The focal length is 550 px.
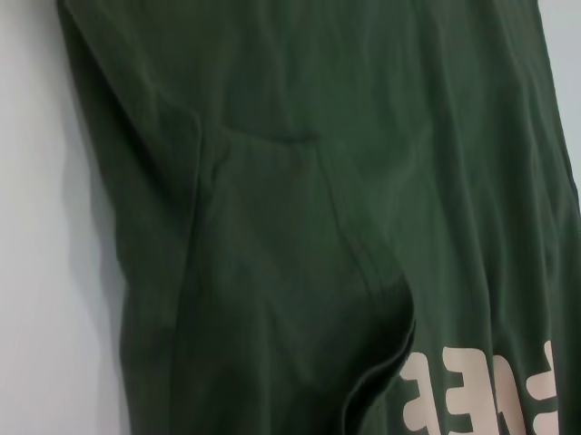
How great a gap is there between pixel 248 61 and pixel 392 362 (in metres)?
0.140

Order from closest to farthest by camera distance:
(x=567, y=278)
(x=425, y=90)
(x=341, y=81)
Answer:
(x=341, y=81) < (x=425, y=90) < (x=567, y=278)

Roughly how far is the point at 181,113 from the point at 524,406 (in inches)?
9.48

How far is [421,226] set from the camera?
0.295 m

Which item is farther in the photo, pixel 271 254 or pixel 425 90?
pixel 425 90

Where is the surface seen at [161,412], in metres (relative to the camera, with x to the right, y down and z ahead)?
(-0.036, 0.056, 0.161)

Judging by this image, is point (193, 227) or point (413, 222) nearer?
point (193, 227)

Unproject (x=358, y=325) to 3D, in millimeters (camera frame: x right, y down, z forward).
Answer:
(31, 44, 233)

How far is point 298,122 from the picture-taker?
0.809 ft

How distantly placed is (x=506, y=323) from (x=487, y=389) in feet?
0.140

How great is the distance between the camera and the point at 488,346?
0.979 ft

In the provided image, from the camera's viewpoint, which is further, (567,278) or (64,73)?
(567,278)

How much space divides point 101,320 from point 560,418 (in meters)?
0.301

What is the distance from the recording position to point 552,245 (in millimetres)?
401

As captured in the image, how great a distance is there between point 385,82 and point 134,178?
0.598 feet

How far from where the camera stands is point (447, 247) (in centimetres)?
30.8

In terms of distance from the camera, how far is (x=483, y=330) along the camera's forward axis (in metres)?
0.300

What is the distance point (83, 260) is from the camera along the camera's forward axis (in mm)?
166

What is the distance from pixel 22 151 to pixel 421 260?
19.7 centimetres

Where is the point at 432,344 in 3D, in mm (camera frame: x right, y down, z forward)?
(72, 61, 273)

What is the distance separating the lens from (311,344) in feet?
0.690

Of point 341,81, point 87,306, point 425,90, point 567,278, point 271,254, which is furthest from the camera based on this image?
point 567,278

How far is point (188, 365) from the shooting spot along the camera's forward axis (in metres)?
0.165
